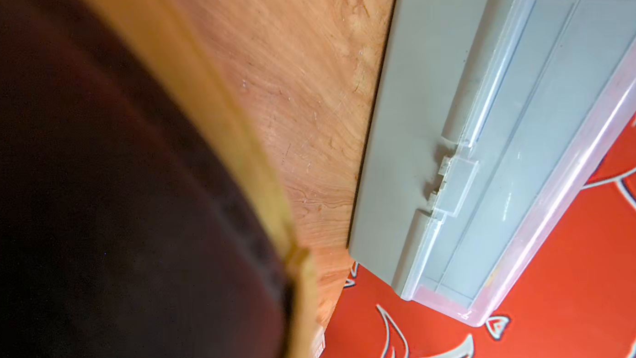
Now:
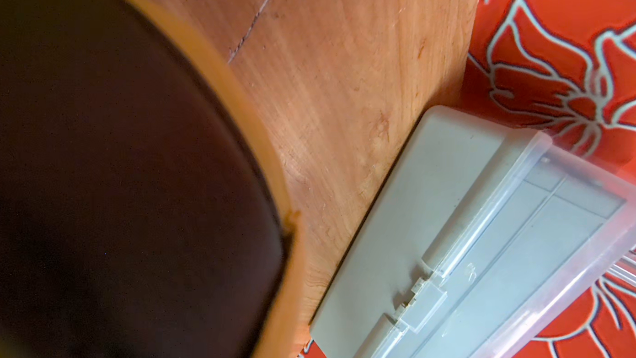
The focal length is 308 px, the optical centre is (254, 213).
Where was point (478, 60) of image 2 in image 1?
out of view
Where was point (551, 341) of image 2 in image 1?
[619, 180]
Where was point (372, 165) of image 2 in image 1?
[359, 52]
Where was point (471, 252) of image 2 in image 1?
[496, 105]
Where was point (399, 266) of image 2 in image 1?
[420, 153]
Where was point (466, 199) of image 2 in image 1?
[475, 47]
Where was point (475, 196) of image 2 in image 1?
[484, 38]
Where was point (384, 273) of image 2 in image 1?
[406, 167]
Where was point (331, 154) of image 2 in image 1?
[300, 50]
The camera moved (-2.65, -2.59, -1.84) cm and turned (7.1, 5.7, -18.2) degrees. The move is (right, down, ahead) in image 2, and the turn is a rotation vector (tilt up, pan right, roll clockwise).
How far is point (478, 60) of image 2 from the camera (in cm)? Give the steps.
Same point in image 1: out of view, so can't triangulate
Estimated depth ~ 40.3 cm
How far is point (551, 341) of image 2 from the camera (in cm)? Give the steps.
Same point in image 1: (619, 180)
Lens distortion: small, but non-square pixels can throw off triangulation
Estimated depth ~ 52.1 cm
